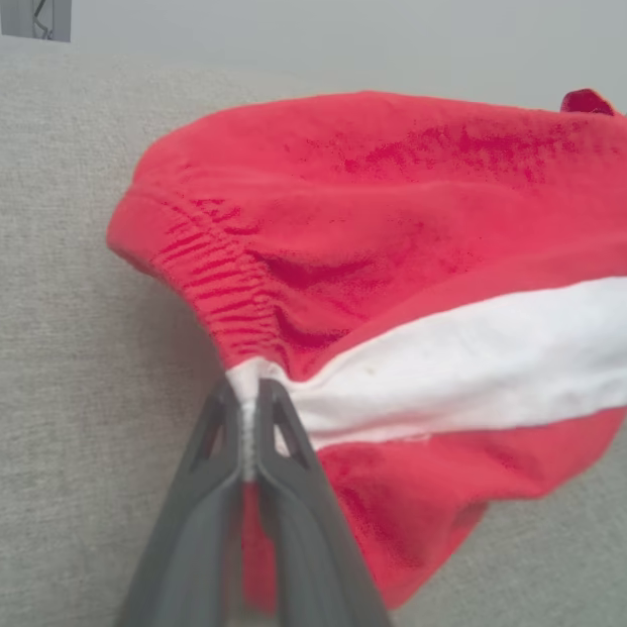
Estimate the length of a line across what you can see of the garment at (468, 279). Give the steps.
Actual size ≈ 14.6 cm
Opposite edges: (325, 96), (602, 452)
Apparent size = √((602 − 325)² + (452 − 96)²) = 451 px
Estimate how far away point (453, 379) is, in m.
0.122
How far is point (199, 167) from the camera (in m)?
0.148
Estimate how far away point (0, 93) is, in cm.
23.3
